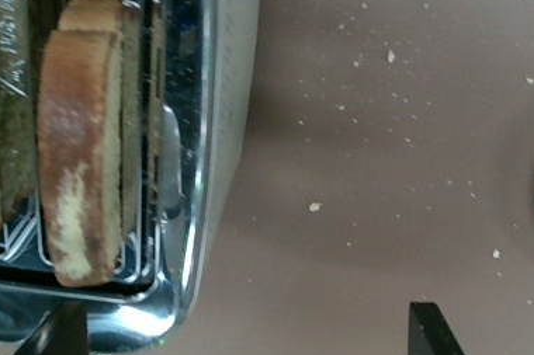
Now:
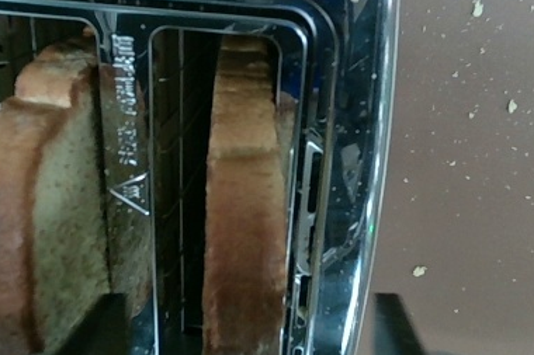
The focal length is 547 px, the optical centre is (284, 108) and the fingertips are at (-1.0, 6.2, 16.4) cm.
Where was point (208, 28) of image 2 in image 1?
out of view
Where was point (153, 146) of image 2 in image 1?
[30, 39]
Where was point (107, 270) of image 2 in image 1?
out of view
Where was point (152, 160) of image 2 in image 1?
[29, 50]
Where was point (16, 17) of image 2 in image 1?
out of view
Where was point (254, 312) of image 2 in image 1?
[76, 138]
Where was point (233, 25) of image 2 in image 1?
out of view
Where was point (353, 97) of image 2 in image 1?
out of view
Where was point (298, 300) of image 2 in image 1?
[153, 178]
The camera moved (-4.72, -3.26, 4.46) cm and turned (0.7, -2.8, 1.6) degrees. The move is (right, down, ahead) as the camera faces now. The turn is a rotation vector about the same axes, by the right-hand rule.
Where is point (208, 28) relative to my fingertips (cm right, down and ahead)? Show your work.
Same point in image 1: out of view, so can't triangulate
Estimated depth ≈ 14.8 cm
Right of the camera = (x - centre x) × depth / focal length = (208 - 284) × 14.8 / 547 = -2.1 cm
Down from the camera = (y - centre y) × depth / focal length = (28 - 108) × 14.8 / 547 = -2.2 cm
Offset = (right, down, depth) - fingertips = (-2.1, -2.2, 14.8) - (-1.0, 6.2, 16.4) = (-1.1, -8.4, -1.6) cm
If I closed now, would that point be between the fingertips? no
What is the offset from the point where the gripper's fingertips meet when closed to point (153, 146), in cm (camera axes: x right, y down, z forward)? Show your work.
Same point in image 1: (30, 39)
Lens distortion: small
With the camera's turn undone = (30, 39) rotated by (-0.7, 2.8, -1.6) degrees = (60, 54)
Parallax in x = 60 - 153 = -93 px
Pixels from centre = 60 - 284 = -224 px
Depth = (focal length × move right - pixels from centre × move ahead) / parallax = (547 × (-4.72) - (-224) × 4.46) / (-93) = (-2581.84 - (-999.04)) / (-93) = -1582.8 / (-93) = 17.0 cm
Right of the camera = (x - centre x) × depth / focal length = (153 - 284) × 17.0 / 547 = -4.1 cm
Down from the camera = (y - centre y) × depth / focal length = (146 - 108) × 17.0 / 547 = 1.2 cm
Offset = (right, down, depth) - fingertips = (-4.1, 1.2, 17.0) - (-1.0, 6.2, 16.4) = (-3.1, -5.0, 0.6) cm
If I closed now, would that point be between the fingertips? no
